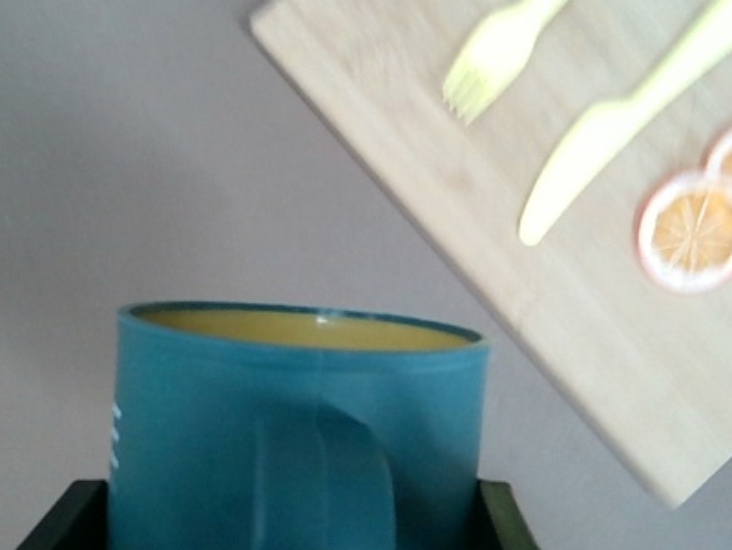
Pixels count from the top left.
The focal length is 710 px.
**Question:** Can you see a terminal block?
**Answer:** No

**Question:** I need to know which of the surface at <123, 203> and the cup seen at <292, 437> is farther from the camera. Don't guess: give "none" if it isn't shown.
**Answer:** surface at <123, 203>

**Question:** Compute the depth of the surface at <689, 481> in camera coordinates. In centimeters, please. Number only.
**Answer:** 38.0

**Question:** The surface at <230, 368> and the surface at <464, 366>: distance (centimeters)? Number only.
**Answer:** 7.7

